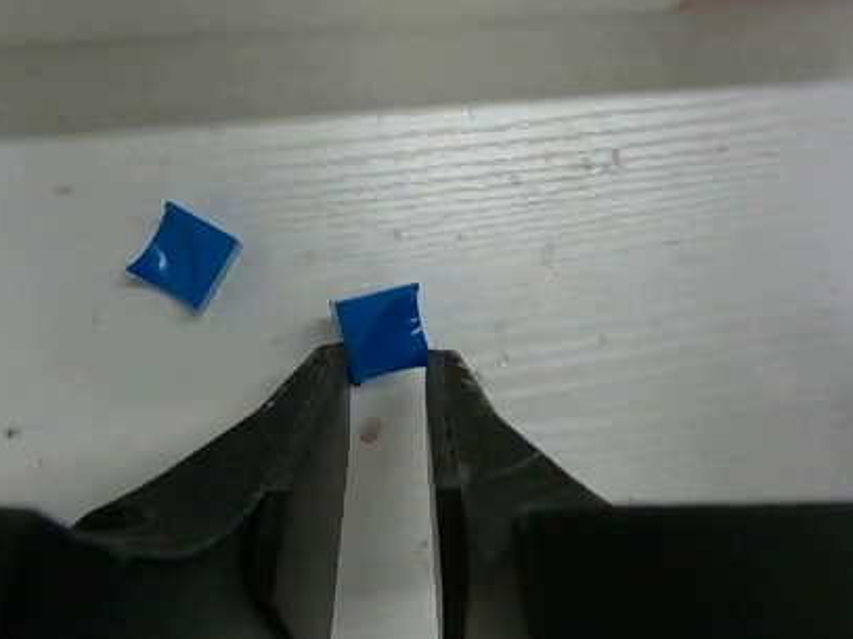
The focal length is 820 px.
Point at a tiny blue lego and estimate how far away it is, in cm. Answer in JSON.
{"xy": [187, 256], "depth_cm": 16.2}
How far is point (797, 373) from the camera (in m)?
0.182
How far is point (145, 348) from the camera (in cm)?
16.4
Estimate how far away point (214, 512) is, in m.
0.077
